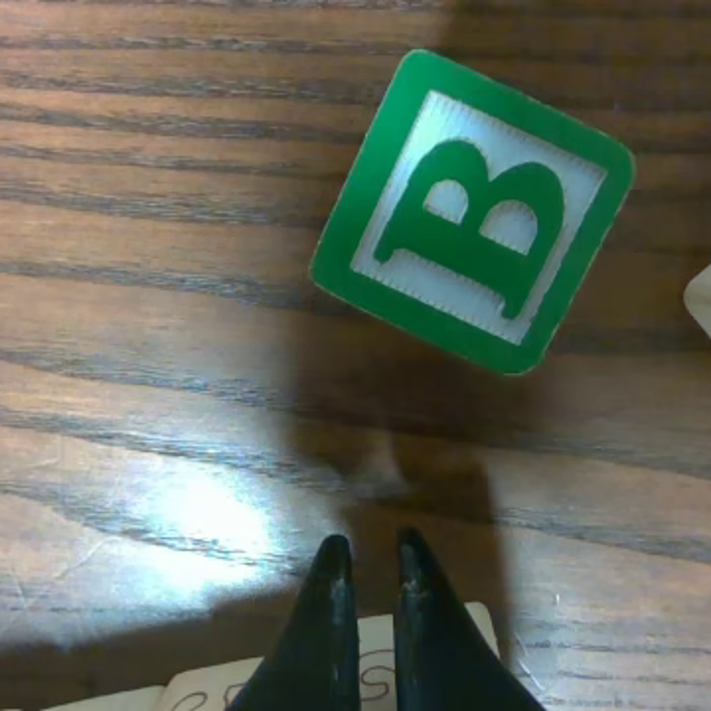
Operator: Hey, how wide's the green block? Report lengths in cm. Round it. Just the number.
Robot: 3
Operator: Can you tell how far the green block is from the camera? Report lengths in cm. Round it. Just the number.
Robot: 7
